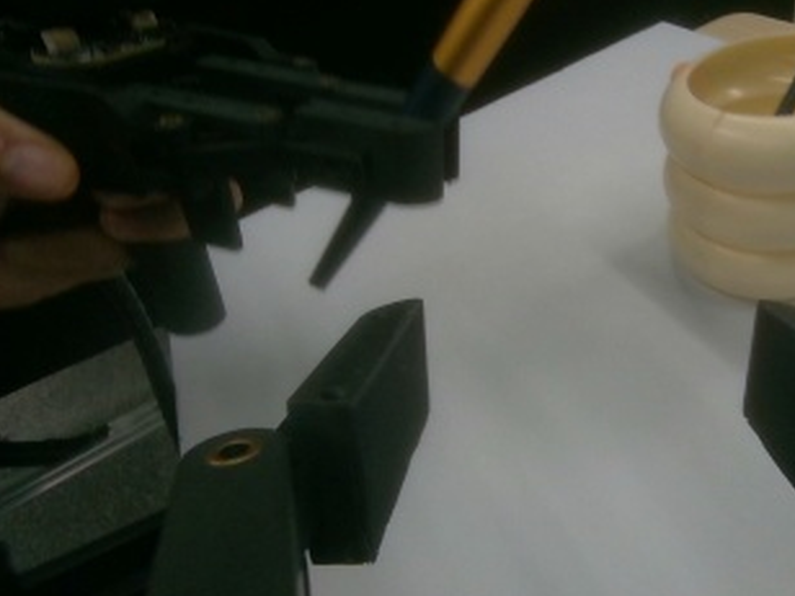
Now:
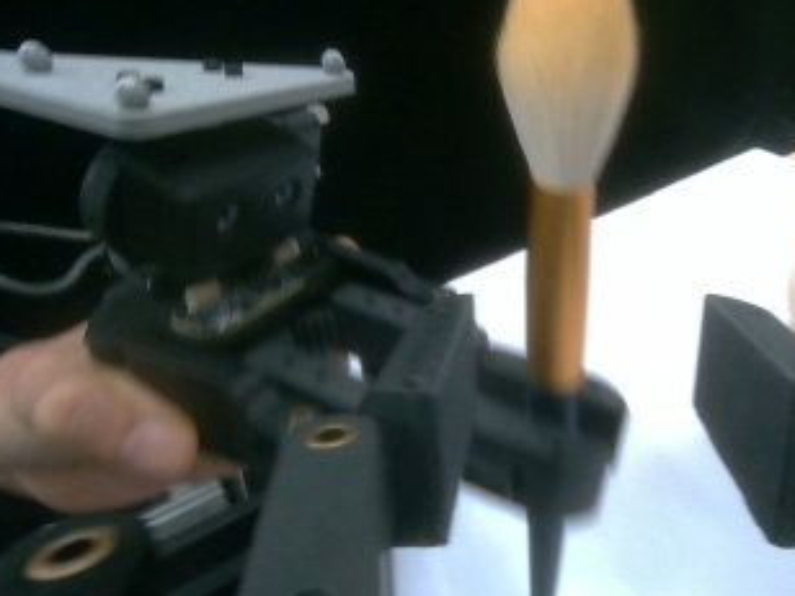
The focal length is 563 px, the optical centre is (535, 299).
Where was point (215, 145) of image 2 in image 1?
out of view
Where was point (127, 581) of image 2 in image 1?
on the gripper
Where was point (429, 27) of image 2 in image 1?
out of view
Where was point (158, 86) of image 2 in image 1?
out of view
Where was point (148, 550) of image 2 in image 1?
on the gripper
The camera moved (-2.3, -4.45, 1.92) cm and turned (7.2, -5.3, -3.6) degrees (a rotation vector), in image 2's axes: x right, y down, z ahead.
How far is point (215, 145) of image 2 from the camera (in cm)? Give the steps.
Match in image 1: out of view, so can't triangulate
Estimated depth: about 14.6 cm
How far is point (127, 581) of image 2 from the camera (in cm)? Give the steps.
Match in image 1: it moves with the camera, so can't triangulate
Estimated depth: about 5.7 cm
